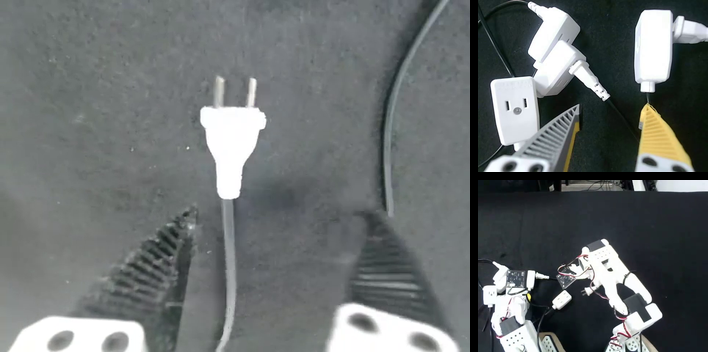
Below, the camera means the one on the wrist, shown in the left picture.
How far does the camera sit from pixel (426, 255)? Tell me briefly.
16.1 centimetres from the camera.

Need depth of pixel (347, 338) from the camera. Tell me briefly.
7.1 centimetres from the camera.

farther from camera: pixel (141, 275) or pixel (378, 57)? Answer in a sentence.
It would be pixel (378, 57).

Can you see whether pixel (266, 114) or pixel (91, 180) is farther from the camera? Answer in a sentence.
Pixel (91, 180) is further.

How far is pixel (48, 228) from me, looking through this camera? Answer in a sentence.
I'd estimate 18.1 centimetres.

